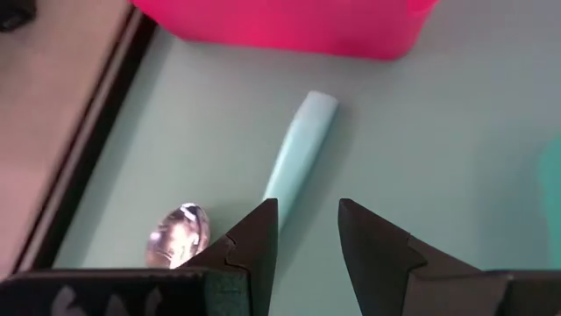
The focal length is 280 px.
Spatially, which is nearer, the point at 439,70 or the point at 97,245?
the point at 439,70

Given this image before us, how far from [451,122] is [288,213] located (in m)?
0.10

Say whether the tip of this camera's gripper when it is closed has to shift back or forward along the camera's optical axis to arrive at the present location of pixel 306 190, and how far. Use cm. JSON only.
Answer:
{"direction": "forward", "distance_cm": 5.7}

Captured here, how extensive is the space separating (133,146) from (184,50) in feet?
0.27

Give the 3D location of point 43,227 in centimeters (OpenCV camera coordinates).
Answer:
(-17.2, 4.8, 20.1)

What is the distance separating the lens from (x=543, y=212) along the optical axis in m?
0.13

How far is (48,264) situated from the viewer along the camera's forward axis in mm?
204

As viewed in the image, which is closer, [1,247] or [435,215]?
[435,215]

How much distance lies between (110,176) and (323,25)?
0.18 m

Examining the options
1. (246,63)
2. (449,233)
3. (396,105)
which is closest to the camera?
(449,233)

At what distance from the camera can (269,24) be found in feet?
0.53

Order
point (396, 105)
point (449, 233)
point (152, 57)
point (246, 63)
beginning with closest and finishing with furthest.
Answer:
point (449, 233) < point (396, 105) < point (246, 63) < point (152, 57)

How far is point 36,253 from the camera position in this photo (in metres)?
0.20

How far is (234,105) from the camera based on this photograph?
0.19 metres

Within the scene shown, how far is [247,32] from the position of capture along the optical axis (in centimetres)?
17.9

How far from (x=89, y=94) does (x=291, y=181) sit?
171 mm

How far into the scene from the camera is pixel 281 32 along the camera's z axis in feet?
0.55

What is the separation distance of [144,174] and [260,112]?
0.10 metres

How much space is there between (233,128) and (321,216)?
8.1 cm

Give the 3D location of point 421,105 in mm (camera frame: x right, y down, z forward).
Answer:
(78, -31, 160)

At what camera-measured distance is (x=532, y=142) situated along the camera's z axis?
5.56 inches

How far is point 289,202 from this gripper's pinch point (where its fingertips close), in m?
0.05

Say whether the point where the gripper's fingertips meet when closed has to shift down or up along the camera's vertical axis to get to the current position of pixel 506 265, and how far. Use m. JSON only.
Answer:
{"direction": "down", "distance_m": 0.031}

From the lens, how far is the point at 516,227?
13.5 cm

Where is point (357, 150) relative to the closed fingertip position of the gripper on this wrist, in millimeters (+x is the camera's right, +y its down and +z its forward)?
(33, -25, 54)

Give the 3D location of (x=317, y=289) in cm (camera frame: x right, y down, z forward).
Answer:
(1.9, 7.0, 15.4)
